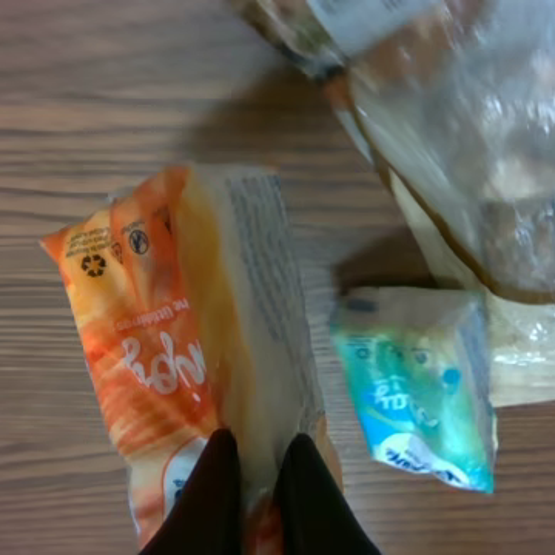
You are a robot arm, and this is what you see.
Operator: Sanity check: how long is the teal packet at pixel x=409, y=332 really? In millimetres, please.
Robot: 69
